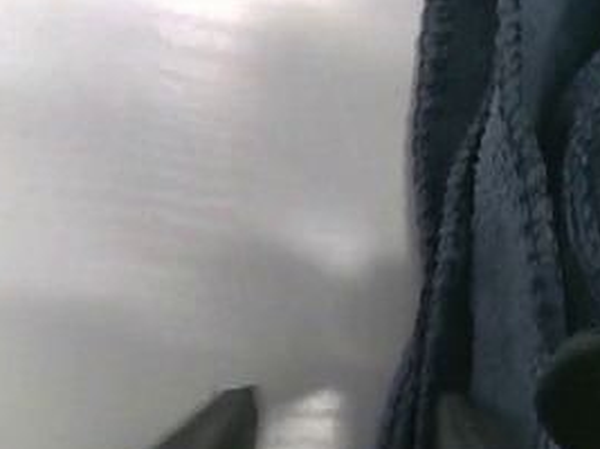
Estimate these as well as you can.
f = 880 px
Tell me the distance between the camera and the spot at pixel <102, 443>. Roughly is fine. Use a full sentence.
Answer: The distance from the camera to the spot at pixel <102, 443> is 15 cm.
How far away from the viewer does the spot at pixel <560, 326> sit? Roughly is fine. Tell me briefly.
Answer: The spot at pixel <560, 326> sits 13 cm from the camera.
I want to know how far the spot at pixel <55, 443> is from the camera. Roughly is fine. Use a full sentence.
Answer: Seen from the camera, the spot at pixel <55, 443> lies at a depth of 14 cm.
The spot at pixel <88, 227> is how far from the camera? Roughly is fine. Use a full sentence.
Answer: The z-distance from the camera to the spot at pixel <88, 227> is 14 cm.
